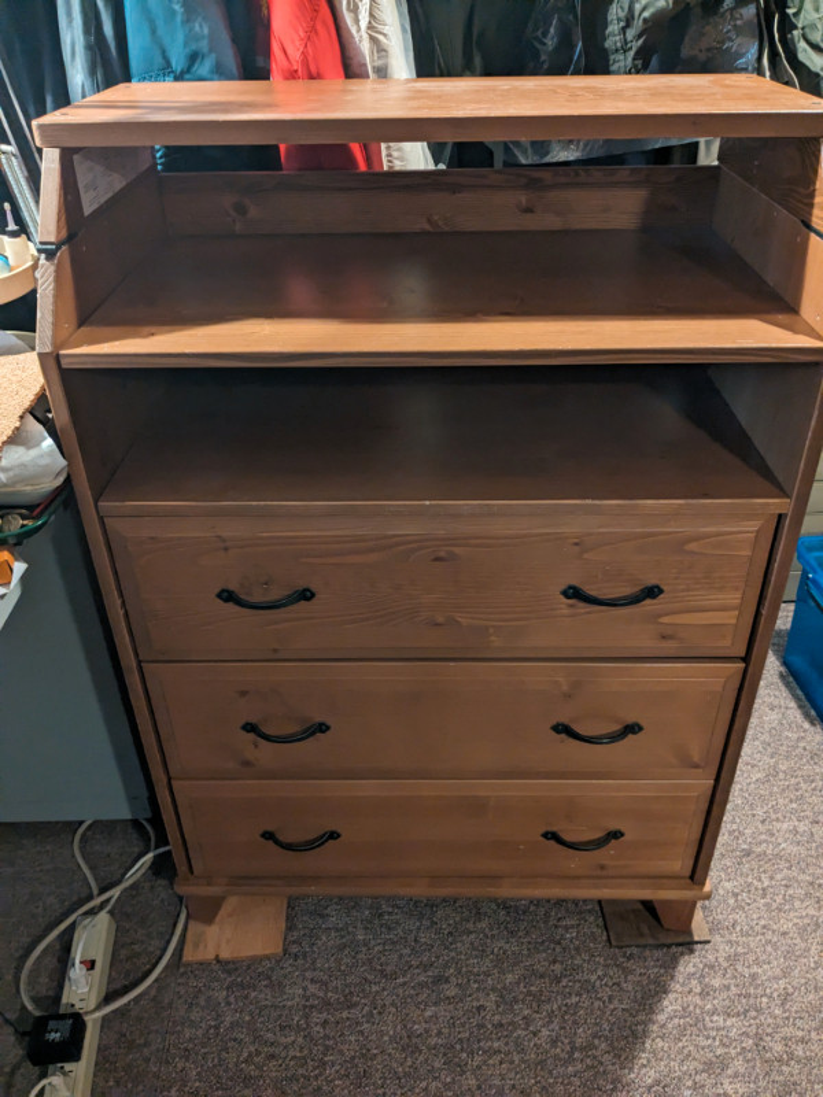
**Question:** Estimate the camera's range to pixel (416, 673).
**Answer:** 1.48 m

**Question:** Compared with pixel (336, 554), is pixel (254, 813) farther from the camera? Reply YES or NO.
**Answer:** YES

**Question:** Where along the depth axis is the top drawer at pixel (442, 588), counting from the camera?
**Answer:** 1.41 m

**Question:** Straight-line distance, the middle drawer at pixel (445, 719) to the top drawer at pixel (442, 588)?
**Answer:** 0.19 m

